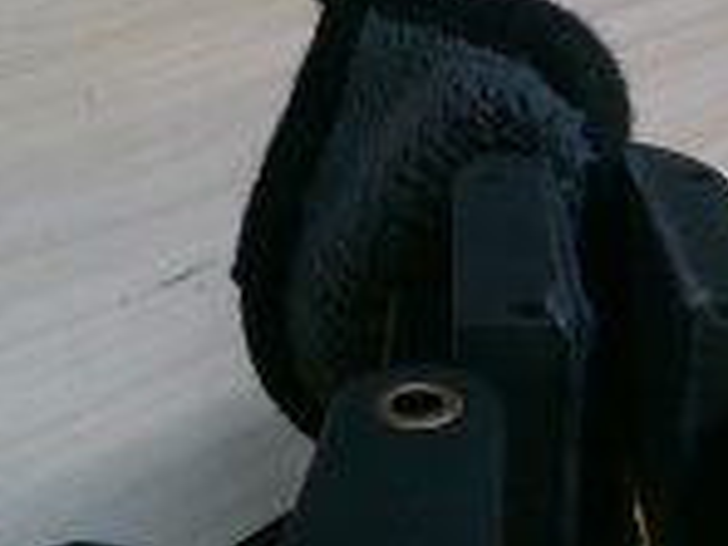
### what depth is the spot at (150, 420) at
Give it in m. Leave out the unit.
0.21

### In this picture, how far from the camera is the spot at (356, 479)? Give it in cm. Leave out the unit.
7

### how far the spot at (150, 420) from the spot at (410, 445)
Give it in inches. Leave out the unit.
6

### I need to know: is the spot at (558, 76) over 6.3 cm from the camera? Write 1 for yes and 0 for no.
1

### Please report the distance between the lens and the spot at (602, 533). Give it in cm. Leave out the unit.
9

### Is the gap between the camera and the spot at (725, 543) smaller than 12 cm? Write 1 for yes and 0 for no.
1

